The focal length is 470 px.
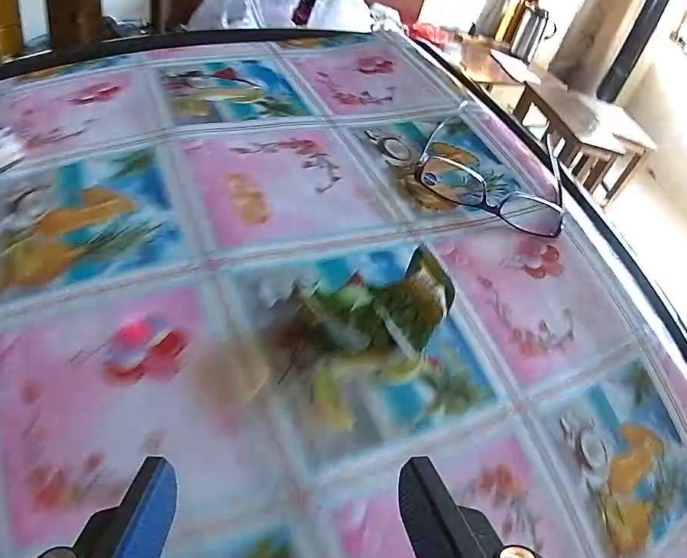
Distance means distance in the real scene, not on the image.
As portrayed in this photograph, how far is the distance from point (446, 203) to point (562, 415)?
188mm

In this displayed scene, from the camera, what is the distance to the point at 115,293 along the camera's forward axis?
9.83 inches

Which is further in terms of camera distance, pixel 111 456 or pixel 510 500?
pixel 510 500

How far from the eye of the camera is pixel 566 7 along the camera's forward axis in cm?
199.5

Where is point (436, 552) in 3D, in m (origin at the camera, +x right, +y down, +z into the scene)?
(0.020, 0.054, 0.081)

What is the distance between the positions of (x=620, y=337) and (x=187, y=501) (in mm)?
335

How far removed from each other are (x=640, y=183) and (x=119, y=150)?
2.92 meters

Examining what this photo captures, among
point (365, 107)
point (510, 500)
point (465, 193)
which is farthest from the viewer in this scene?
point (365, 107)

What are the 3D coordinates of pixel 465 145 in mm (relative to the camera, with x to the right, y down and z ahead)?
(118, -130, 431)

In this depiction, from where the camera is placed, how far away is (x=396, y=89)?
1.562ft

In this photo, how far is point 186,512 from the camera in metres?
0.19

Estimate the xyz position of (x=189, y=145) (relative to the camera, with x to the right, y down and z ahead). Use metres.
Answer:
(-0.118, -0.108, 0.349)

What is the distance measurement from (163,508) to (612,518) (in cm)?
27.9

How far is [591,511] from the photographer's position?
0.24 m

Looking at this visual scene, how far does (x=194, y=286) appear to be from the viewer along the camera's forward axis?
0.872 feet

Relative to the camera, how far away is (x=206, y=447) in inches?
8.22

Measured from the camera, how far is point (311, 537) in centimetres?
19.4

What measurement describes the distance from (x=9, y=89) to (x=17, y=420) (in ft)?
1.21

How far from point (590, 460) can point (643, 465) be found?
5.7cm

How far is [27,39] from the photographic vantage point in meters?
1.03

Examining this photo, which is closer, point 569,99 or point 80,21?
point 80,21

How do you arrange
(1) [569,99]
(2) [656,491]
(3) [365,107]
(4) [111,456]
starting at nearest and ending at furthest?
(4) [111,456]
(2) [656,491]
(3) [365,107]
(1) [569,99]

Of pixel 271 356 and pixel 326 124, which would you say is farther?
pixel 326 124
